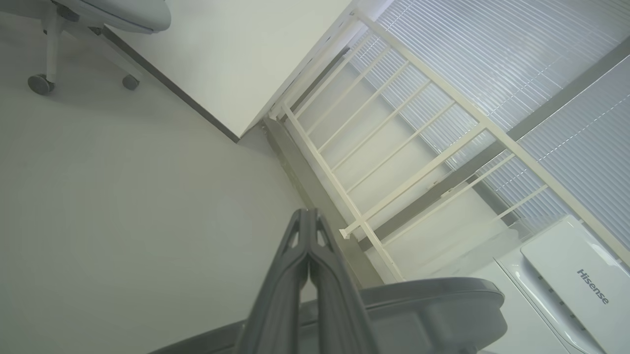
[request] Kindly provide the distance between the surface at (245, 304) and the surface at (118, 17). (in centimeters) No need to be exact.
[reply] 111 centimeters.
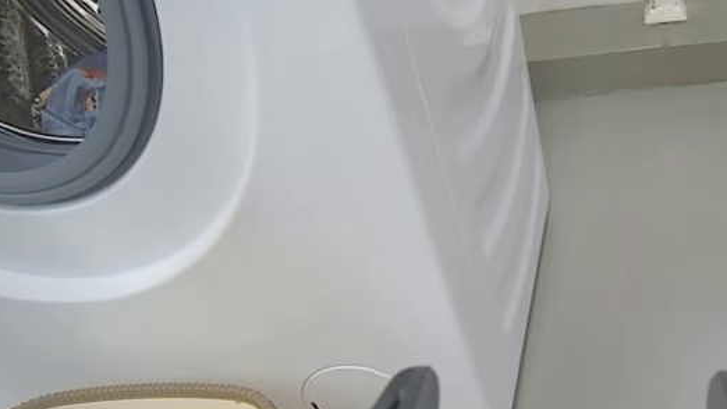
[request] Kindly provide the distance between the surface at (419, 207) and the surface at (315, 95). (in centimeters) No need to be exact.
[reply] 9 centimeters.
